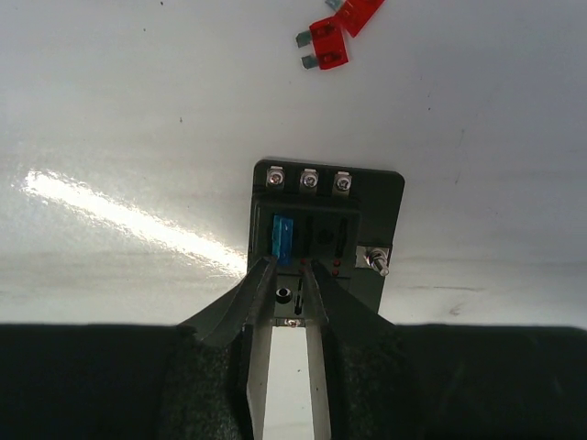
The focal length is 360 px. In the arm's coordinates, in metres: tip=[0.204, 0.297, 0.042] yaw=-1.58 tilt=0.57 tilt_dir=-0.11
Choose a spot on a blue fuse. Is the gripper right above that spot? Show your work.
Blue fuse: at (282, 237)
Where the gripper would land: (281, 256)
Offset right in the picture: about 0.001 m
Offset up in the picture: about 0.009 m
Picture right, in the arm's axes = (cos(yaw), sin(yaw)) = (cos(-1.58), sin(-1.58)) = (-0.009, -1.000)
Picture up, in the arm's axes = (-sin(yaw), cos(yaw)) = (1.000, -0.009)
Move = offset right * picture right + offset up * picture up = 0.001 * (-0.009, -1.000) + 0.009 * (1.000, -0.009) = (0.009, -0.001) m
Goal = tip + move = (0.204, 0.297) + (0.009, -0.001) = (0.213, 0.296) m
Length of the move = sqrt(0.009^2 + (-0.001)^2) = 0.009 m
Lined up (within 0.02 m)? 0.009 < 0.02, so yes
